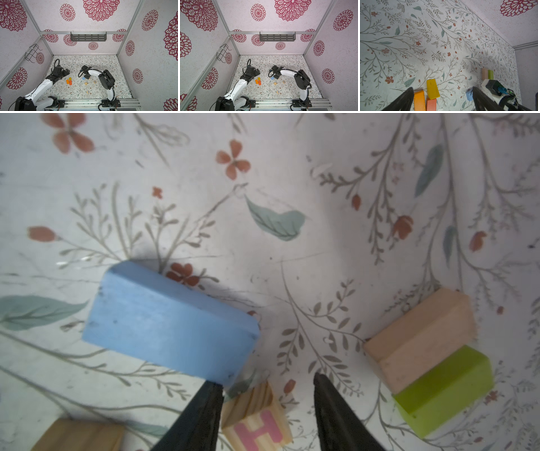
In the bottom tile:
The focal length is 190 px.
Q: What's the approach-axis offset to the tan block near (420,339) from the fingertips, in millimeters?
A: approximately 14 mm
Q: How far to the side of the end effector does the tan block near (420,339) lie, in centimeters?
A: right: 8.3 cm
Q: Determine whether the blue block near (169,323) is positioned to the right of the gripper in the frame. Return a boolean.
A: false
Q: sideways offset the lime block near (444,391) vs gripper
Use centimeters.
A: right: 11.0 cm
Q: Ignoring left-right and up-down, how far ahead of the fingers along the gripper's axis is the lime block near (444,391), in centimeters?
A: approximately 1.2 cm
